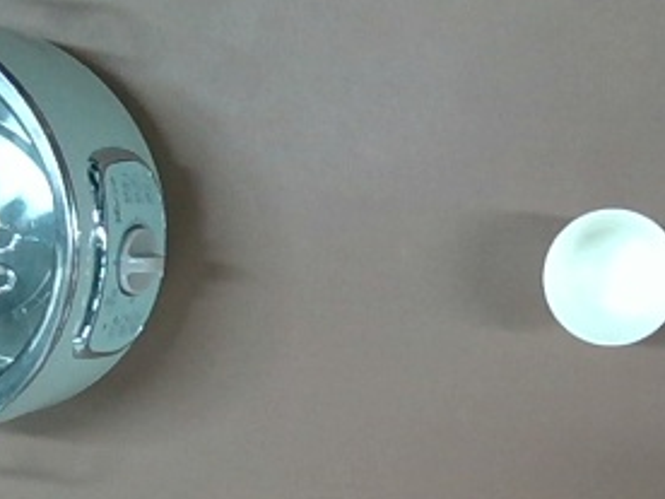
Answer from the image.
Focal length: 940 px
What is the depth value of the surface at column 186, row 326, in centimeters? 65.4 centimetres
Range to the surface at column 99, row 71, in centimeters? 65.6 centimetres
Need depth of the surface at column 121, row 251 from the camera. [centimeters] 55.3 centimetres
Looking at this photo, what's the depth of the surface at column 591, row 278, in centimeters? 52.0 centimetres
